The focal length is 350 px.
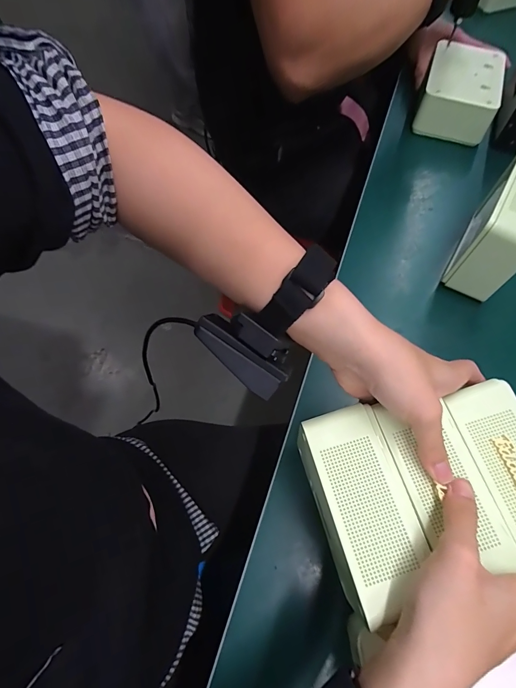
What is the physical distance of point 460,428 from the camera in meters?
0.246

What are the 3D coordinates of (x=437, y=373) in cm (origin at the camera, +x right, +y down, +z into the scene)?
(12.5, 2.2, 23.5)

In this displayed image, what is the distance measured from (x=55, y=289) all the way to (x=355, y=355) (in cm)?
138.9

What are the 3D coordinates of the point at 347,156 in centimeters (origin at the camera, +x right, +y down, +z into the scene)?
(18.7, -38.0, 73.8)

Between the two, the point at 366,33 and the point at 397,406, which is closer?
the point at 397,406

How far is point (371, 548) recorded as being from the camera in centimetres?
21.5

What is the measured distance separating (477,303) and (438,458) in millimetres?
269

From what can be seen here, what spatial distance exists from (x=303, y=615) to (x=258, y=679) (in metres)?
0.057

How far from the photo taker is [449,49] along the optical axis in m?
0.552

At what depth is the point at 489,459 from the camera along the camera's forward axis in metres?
0.235

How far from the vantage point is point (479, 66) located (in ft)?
1.741

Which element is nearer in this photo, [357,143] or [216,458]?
[216,458]

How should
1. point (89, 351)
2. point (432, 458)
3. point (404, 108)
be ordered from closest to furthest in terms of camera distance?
1. point (432, 458)
2. point (404, 108)
3. point (89, 351)

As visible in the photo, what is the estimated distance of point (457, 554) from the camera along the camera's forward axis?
17.7 cm

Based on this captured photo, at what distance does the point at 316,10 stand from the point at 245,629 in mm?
609

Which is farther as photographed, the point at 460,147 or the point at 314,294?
the point at 460,147

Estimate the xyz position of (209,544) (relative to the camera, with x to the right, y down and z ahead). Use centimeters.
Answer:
(-6.1, 25.5, 42.9)

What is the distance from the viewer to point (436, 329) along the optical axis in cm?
41.0

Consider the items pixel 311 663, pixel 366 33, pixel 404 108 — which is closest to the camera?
pixel 311 663

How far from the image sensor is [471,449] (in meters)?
0.240

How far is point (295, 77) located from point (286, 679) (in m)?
0.613

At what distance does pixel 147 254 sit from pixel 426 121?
1122 millimetres

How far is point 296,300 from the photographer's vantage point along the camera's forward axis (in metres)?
0.224
